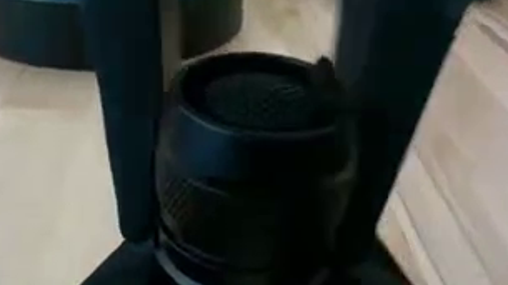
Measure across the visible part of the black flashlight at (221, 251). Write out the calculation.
True size ≈ 2.7 cm
Opposite edges: (155, 251), (333, 251)
Apparent size = 333 - 155 = 178 px
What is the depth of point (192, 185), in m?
0.071
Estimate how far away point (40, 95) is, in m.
0.288
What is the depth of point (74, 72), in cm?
31.0
